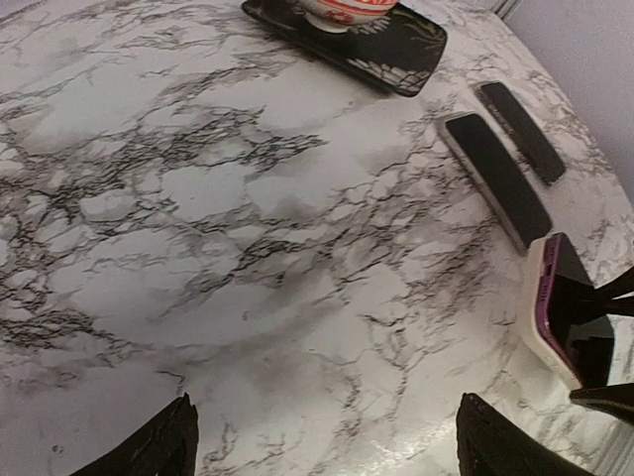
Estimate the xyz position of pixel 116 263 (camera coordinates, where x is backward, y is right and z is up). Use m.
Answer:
(-0.174, -0.124, -0.011)

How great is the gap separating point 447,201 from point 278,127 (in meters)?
0.149

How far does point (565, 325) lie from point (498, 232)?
135mm

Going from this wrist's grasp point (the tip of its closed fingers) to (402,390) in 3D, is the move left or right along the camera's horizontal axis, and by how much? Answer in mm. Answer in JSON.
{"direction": "right", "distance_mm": 50}

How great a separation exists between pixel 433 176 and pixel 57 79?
1.122 feet

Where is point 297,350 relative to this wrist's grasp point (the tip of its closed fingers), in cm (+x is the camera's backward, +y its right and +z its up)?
(-9.5, -1.6, -0.8)

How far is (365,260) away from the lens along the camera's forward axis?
0.729 ft

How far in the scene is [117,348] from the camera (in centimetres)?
15.7

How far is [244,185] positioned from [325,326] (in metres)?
0.105

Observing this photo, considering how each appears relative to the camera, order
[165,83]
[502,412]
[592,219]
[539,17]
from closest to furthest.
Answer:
1. [502,412]
2. [165,83]
3. [592,219]
4. [539,17]

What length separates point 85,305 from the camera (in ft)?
0.522

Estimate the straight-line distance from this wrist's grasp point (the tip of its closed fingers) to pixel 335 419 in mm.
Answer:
99

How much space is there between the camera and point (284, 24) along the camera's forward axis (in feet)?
0.925

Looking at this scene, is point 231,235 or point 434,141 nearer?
point 231,235

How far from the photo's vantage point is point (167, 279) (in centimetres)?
18.1

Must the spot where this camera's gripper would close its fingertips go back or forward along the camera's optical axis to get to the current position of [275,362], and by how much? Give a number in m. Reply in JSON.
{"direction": "forward", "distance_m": 0.089}

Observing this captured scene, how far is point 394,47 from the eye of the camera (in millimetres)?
320

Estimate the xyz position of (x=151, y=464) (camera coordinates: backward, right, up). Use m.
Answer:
(-0.063, -0.042, -0.054)

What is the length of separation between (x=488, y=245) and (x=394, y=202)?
0.309 ft

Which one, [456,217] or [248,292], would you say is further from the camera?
[456,217]

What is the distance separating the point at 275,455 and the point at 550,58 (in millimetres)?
834

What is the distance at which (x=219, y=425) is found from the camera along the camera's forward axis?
0.522ft

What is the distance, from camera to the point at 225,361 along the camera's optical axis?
0.571 ft

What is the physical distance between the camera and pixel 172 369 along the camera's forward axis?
16.3cm

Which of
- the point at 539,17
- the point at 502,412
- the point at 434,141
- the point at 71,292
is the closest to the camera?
the point at 71,292

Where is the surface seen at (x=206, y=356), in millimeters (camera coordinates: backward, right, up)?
(-172, -65, -62)

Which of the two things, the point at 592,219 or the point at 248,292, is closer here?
the point at 248,292
